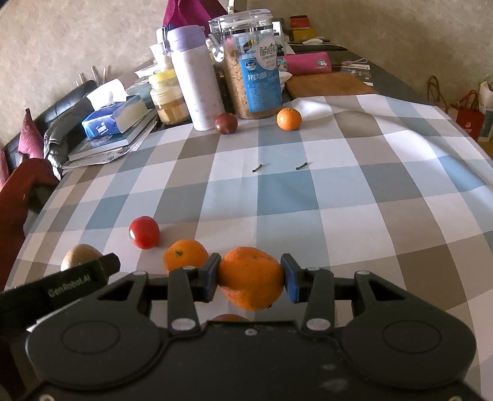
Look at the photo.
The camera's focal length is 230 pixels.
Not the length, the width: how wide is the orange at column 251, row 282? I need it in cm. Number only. 3.7
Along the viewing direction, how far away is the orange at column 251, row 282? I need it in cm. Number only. 11.2
